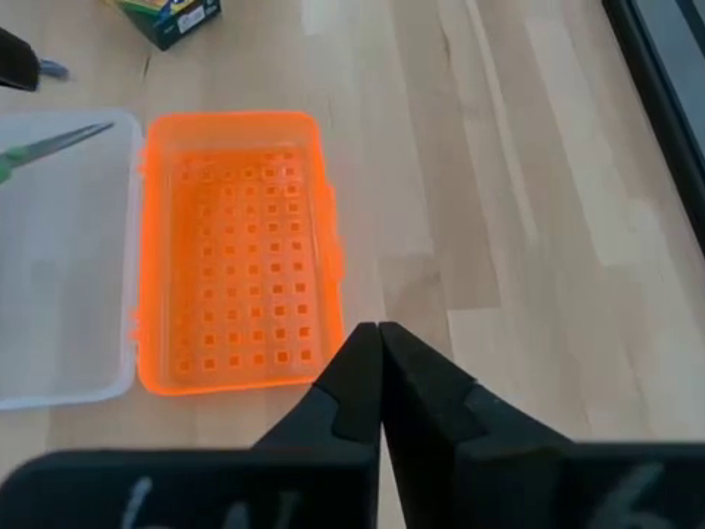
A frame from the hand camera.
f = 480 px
**Which side edge of the image is the lid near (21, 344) not close to, right or left?
A: left
B: right**
B

**In a top-bottom mirrored copy of this photo, which side shows the lid, left or right?
A: right
B: left**
B

